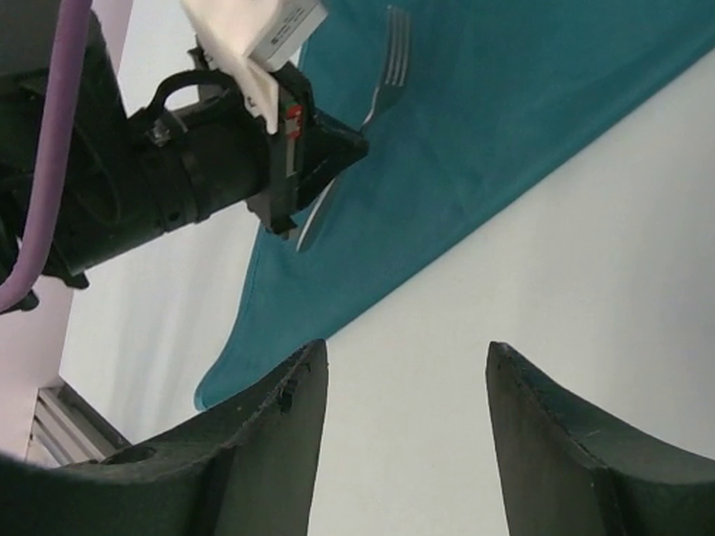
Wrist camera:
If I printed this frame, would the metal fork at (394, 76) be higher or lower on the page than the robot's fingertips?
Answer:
In the frame, the metal fork at (394, 76) appears higher than the robot's fingertips.
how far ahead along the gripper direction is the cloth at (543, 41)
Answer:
26 cm or so.
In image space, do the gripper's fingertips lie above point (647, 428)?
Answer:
Yes.
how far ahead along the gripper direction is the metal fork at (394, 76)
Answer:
32 cm or so.
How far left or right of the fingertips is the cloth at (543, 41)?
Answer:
It's 9 cm to the right.
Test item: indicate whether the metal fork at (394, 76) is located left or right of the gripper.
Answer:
The answer is left.
